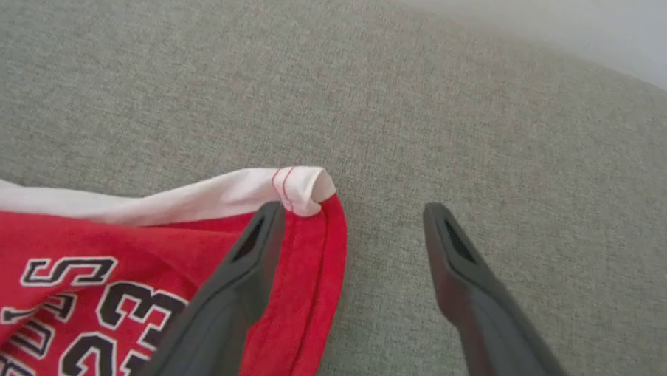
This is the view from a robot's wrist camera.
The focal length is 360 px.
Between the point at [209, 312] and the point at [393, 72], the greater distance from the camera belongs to the point at [393, 72].
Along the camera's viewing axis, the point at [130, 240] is 5.2 inches out.
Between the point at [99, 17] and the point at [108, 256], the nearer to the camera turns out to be the point at [108, 256].
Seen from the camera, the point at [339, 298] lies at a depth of 6.2 inches.
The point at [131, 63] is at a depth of 7.7 inches.
